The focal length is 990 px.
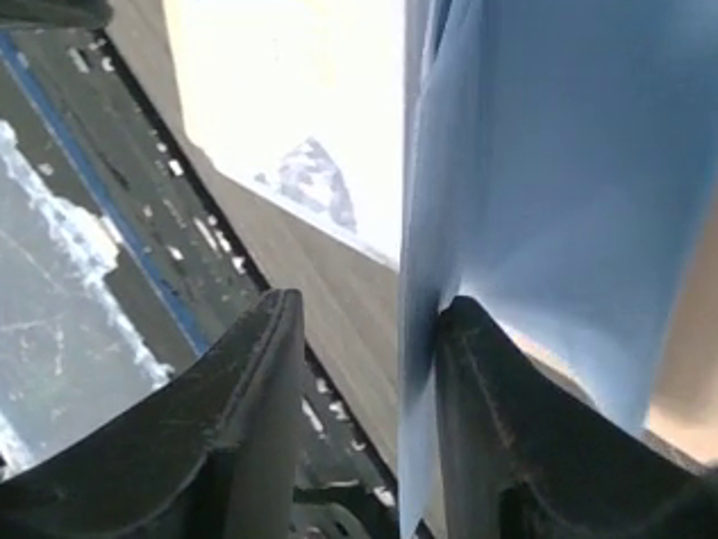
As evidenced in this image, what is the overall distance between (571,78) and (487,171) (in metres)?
0.027

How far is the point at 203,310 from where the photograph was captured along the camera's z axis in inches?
13.17

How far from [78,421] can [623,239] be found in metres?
0.430

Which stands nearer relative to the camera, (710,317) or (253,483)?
(253,483)

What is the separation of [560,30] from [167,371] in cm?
26.3

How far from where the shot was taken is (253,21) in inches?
7.69

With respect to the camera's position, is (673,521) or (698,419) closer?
(673,521)

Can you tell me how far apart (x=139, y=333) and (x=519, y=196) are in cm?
23.7

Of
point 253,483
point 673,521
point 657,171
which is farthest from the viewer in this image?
point 657,171

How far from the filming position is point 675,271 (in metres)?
0.161

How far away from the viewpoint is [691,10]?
133 millimetres

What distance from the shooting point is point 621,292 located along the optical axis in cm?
17.1

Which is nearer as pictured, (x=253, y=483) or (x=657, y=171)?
(x=253, y=483)

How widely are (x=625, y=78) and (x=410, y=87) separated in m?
0.043

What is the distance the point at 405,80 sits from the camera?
176mm

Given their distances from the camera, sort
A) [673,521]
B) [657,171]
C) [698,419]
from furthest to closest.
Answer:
[698,419] > [657,171] > [673,521]

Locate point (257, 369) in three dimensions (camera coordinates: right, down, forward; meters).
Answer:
(-0.011, 0.011, 0.110)

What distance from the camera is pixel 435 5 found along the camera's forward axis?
15.7 centimetres

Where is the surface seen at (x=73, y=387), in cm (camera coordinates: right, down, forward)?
(-14.3, 5.9, 50.4)

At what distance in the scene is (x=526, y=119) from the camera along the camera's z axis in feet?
0.538

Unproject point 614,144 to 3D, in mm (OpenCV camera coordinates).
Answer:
(41, -20, 155)

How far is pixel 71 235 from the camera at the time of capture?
37.9 cm

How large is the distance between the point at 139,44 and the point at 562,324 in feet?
0.479
